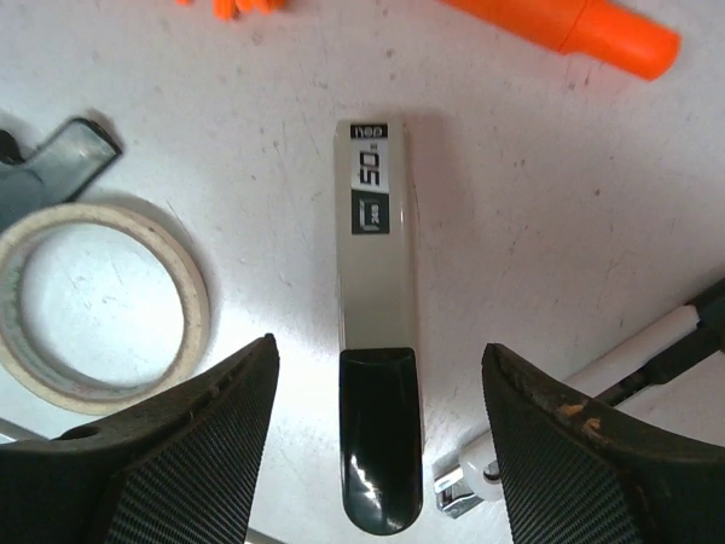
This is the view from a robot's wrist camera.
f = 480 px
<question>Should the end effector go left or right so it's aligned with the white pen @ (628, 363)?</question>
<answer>My answer: right.</answer>
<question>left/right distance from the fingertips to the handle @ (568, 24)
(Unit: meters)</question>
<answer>My estimate is 0.065 meters to the right.</answer>
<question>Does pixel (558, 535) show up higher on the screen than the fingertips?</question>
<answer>No.</answer>
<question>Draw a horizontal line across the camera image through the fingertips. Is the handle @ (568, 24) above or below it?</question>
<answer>In the camera image, the handle @ (568, 24) is above the fingertips.</answer>
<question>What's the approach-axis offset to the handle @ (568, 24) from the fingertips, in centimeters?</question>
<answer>About 9.9 centimeters, forward only.</answer>
